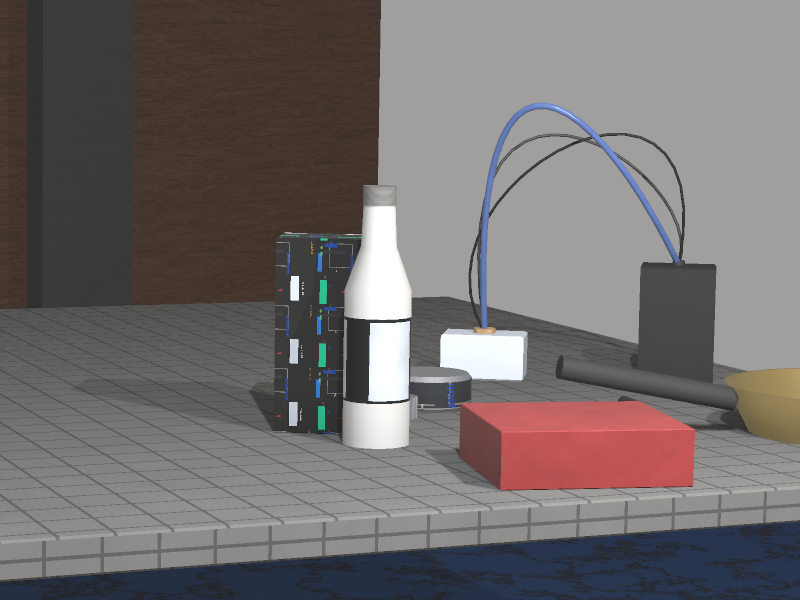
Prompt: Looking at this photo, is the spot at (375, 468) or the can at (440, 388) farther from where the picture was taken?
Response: The can at (440, 388) is further away.

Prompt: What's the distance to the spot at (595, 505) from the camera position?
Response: About 187 centimeters.

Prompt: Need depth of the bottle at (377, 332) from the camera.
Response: Its depth is about 208 centimeters.

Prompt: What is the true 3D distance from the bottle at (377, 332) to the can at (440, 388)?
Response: I'd say 23 centimeters.

